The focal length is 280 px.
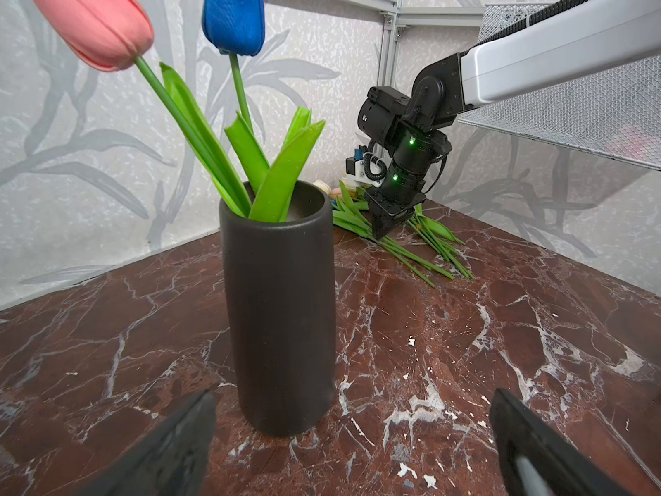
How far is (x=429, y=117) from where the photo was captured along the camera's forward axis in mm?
337

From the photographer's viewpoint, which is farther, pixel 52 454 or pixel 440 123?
pixel 440 123

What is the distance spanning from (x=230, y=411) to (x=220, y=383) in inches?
1.33

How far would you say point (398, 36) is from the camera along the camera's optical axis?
0.685 meters

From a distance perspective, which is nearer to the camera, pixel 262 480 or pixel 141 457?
pixel 141 457

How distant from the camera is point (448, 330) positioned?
0.378 metres

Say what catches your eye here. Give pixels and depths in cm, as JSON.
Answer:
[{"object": "black vase", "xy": [278, 309], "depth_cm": 19.0}]

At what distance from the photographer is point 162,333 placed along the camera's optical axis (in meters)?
0.365

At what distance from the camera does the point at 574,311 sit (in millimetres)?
412

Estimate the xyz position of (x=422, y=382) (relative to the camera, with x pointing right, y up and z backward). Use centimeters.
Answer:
(10.9, -14.7, -31.7)

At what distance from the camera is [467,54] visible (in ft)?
0.955

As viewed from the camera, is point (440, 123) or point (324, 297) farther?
point (440, 123)

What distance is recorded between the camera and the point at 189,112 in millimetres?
158

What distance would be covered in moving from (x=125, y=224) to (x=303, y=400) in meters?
0.424

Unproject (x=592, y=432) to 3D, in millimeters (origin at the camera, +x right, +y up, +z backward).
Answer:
(279, -184, -273)

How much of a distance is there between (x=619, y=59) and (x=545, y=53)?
0.057 m

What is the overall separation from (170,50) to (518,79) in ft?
1.551

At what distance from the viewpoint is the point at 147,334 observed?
365 mm
